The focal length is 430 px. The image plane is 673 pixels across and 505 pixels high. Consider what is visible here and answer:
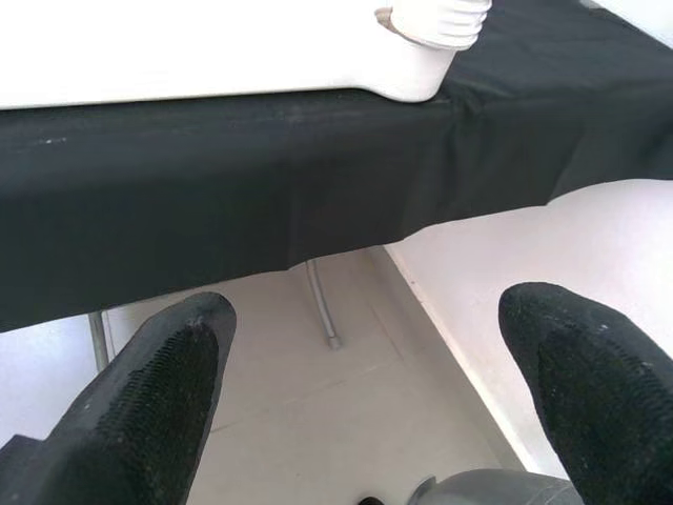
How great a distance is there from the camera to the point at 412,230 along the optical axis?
0.35 metres

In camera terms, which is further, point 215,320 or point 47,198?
point 47,198

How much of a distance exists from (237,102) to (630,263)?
0.55m

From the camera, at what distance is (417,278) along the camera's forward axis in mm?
968

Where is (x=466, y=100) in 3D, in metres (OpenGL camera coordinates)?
(0.086, 0.101, -0.291)

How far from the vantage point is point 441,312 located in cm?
93.1

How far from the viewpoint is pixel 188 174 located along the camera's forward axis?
217 mm

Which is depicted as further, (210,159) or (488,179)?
(488,179)

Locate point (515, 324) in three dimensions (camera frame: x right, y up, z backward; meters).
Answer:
(0.039, -0.016, -0.094)

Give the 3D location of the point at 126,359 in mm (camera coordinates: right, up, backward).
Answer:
(-35, -18, -72)

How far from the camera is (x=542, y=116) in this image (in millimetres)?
324

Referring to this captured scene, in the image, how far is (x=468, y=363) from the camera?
888mm

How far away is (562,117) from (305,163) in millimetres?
220

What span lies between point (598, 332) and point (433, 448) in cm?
88.3

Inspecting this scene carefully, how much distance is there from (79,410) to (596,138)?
42.4 centimetres

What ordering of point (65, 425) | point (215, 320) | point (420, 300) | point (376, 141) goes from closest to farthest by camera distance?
point (65, 425)
point (215, 320)
point (376, 141)
point (420, 300)

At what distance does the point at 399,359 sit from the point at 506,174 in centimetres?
67.9

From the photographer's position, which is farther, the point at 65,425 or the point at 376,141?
the point at 376,141

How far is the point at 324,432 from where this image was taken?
0.84 meters

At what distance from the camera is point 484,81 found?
1.023 feet

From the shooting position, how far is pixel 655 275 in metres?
0.54

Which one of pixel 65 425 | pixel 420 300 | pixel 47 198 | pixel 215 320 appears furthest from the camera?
pixel 420 300

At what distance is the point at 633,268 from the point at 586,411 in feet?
1.95
